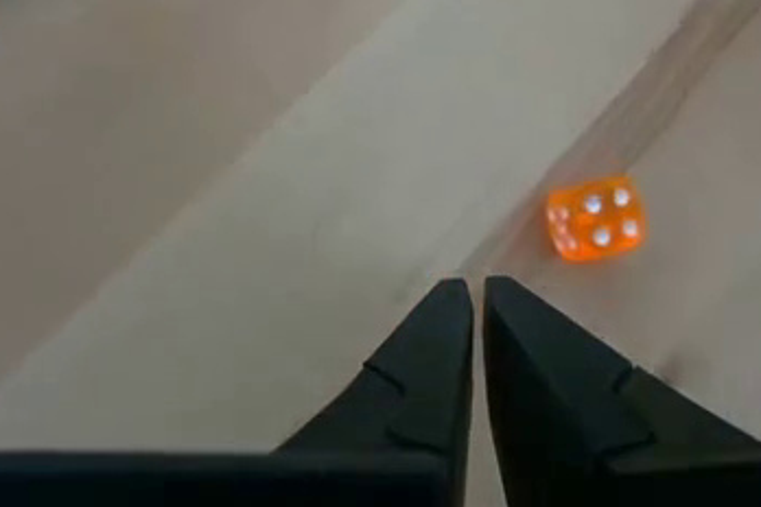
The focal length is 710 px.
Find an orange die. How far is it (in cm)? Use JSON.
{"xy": [595, 217], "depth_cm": 13.5}
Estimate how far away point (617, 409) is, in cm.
6.5
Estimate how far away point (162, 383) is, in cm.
12.4
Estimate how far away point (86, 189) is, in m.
0.124
